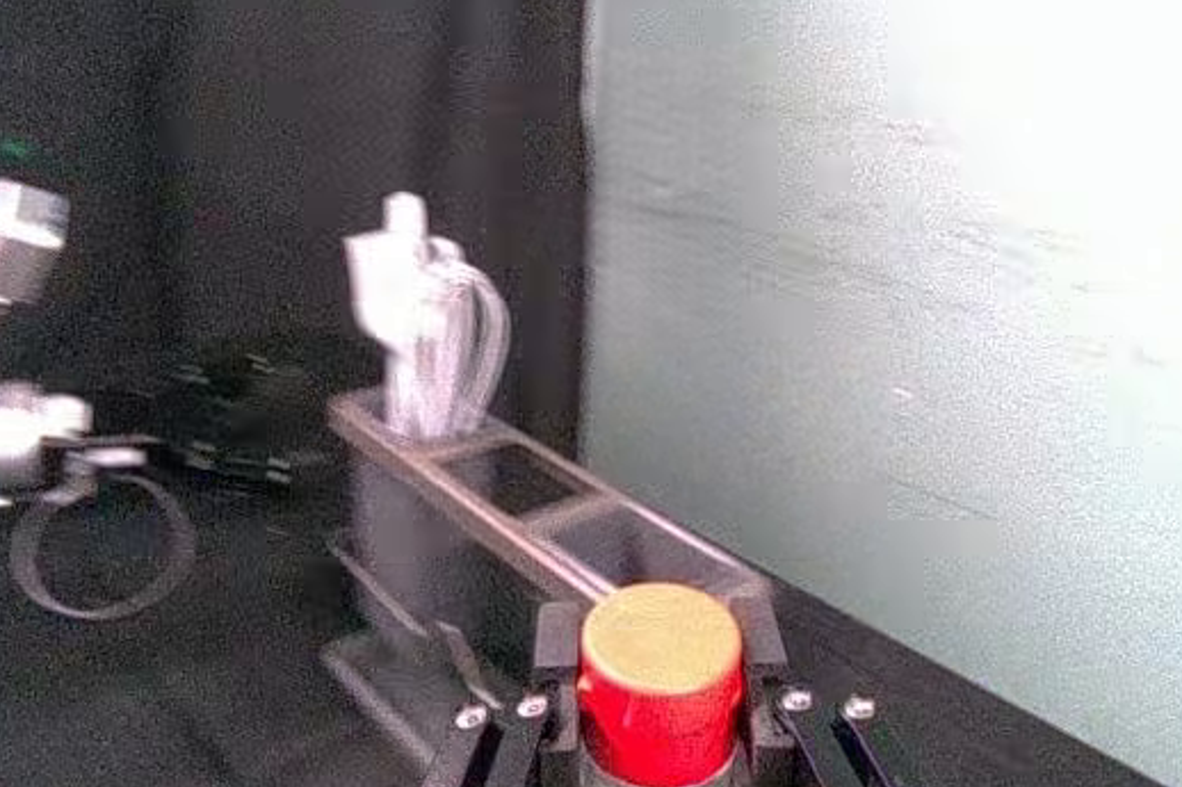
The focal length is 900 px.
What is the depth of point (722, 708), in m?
0.133
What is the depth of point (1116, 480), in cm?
72.6
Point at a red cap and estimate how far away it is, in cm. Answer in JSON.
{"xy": [658, 644], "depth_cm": 13.7}
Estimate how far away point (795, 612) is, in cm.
58.0
